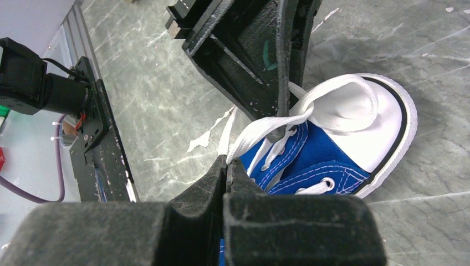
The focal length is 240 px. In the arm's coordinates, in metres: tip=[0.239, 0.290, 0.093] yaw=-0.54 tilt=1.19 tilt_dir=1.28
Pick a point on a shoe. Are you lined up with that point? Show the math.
Shoe: pixel (337, 154)
Where the gripper would land if lowered straight down: (258, 167)
Gap right in the picture: about 0.057 m
Gap up in the picture: about 0.005 m
Picture right, in the arm's axes = (cos(yaw), sin(yaw)) = (cos(-0.54), sin(-0.54)) = (0.858, -0.514)
Picture up, in the arm's axes = (-sin(yaw), cos(yaw)) = (0.514, 0.858)
Move = gap right * picture right + gap up * picture up = 0.057 * (0.858, -0.514) + 0.005 * (0.514, 0.858) = (0.051, -0.025) m
New position = tip + move = (0.239, 0.290) + (0.051, -0.025) = (0.290, 0.265) m
Distance to move = sqrt(0.051^2 + (-0.025)^2) = 0.057 m
Lined up (within 0.02 m)? 0.057 >= 0.02, so no
